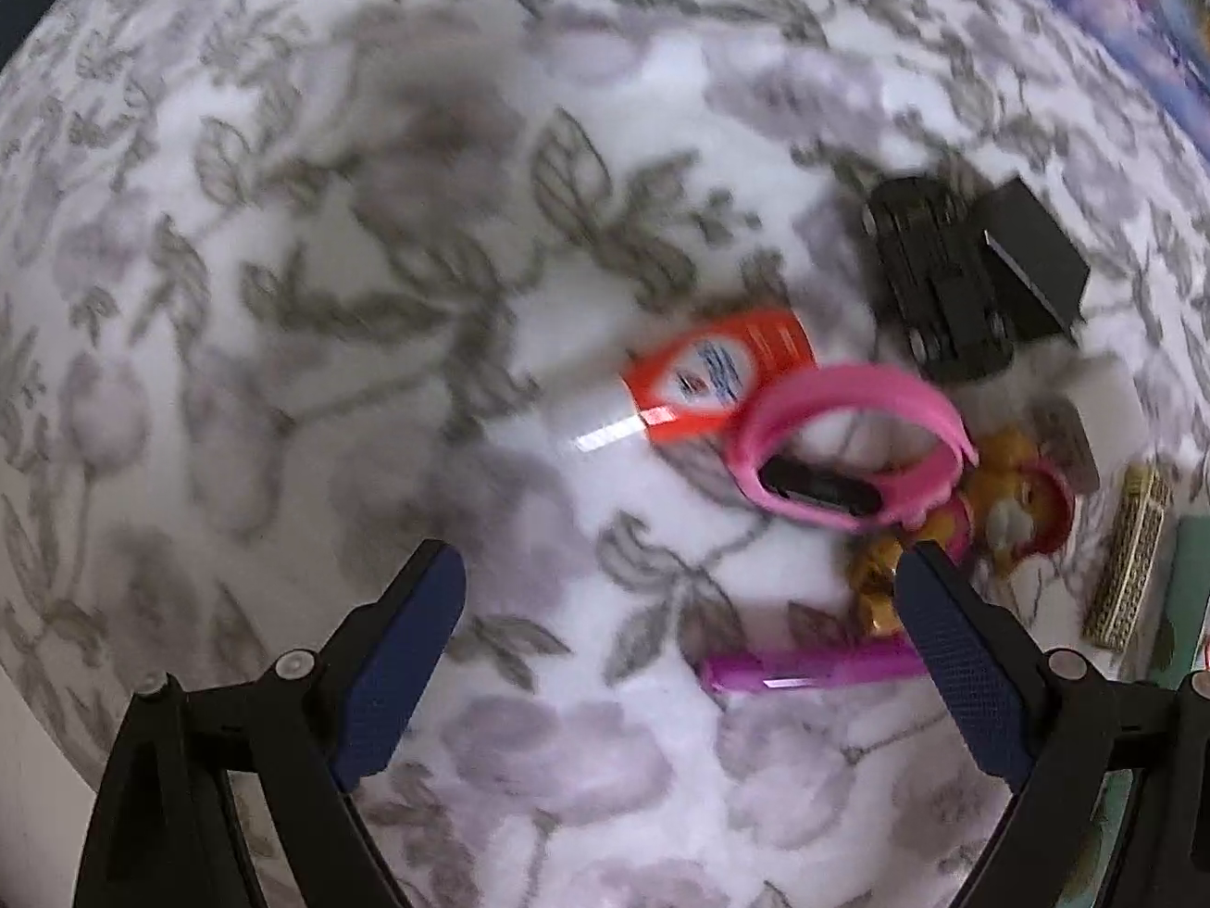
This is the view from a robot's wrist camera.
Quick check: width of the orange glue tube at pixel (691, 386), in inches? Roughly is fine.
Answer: 1 inch
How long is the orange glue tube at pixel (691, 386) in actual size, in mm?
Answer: 71 millimetres
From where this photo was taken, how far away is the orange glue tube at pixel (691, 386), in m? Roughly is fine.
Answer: 0.15 metres
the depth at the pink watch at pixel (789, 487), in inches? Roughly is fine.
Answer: 6 inches
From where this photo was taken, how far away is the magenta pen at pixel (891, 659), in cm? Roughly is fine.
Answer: 15 centimetres
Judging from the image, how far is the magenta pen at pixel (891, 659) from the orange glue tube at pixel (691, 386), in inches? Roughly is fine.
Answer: 4 inches
